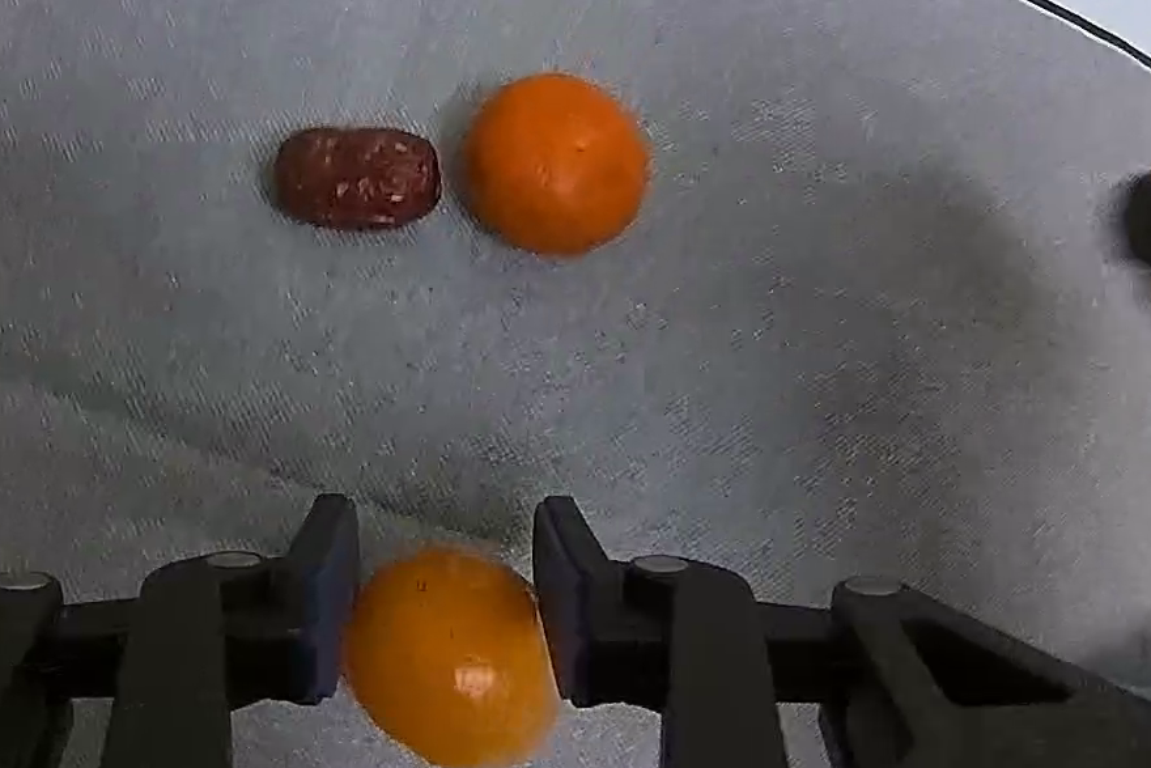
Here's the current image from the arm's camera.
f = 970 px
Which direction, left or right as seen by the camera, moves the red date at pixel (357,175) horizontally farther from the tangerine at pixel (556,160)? Left
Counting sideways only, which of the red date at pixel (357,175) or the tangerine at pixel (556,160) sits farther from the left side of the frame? The tangerine
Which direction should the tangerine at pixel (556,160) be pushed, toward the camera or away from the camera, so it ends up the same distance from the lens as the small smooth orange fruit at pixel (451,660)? Toward the camera
